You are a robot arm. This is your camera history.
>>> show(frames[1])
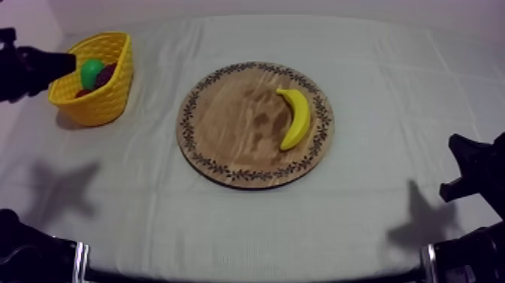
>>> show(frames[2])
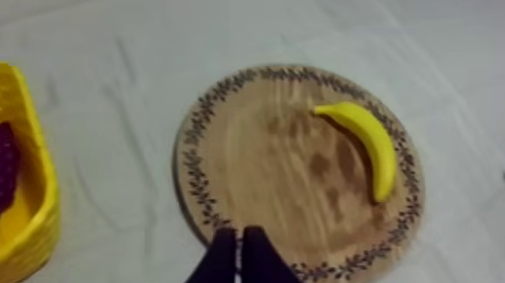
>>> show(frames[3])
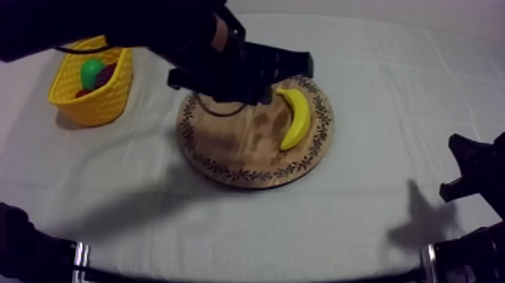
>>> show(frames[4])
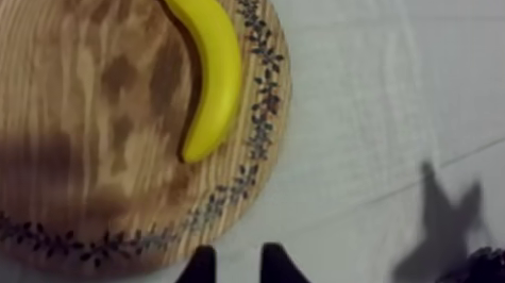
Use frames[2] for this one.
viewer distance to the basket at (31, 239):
314 mm
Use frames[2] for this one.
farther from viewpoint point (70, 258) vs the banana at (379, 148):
the banana at (379, 148)
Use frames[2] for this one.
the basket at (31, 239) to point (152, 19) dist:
413 mm
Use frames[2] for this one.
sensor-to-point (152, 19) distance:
616 mm
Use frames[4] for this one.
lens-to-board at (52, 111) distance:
306 mm
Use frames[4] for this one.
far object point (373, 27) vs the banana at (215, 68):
point (373, 27)
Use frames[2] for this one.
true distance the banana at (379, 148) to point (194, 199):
236 mm
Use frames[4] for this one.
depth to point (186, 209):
335 mm
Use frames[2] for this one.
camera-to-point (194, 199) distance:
451 mm
